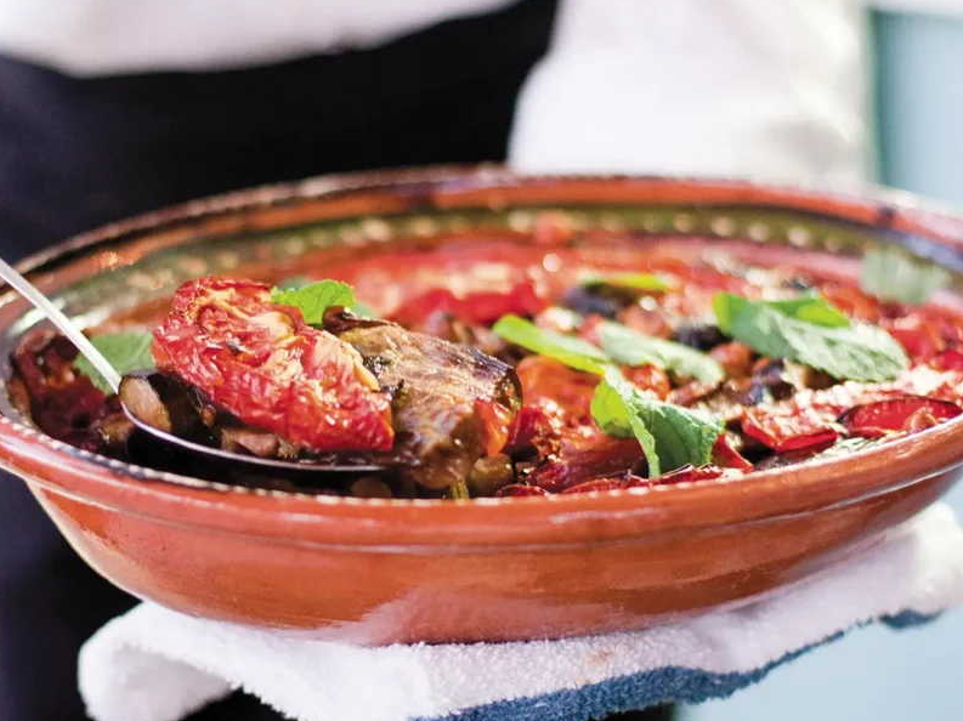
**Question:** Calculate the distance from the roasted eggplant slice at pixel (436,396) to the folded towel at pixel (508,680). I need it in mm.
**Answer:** approx. 69 mm

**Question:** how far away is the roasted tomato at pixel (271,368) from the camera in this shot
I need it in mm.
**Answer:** approx. 430 mm

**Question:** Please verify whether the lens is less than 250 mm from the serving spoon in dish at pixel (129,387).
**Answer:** no

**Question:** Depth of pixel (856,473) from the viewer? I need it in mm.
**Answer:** approx. 405 mm

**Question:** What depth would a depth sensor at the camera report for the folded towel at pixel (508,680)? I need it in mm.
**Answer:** approx. 426 mm

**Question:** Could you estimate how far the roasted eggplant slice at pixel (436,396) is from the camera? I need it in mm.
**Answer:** approx. 426 mm

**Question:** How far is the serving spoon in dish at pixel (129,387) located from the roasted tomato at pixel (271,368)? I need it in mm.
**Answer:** approx. 40 mm

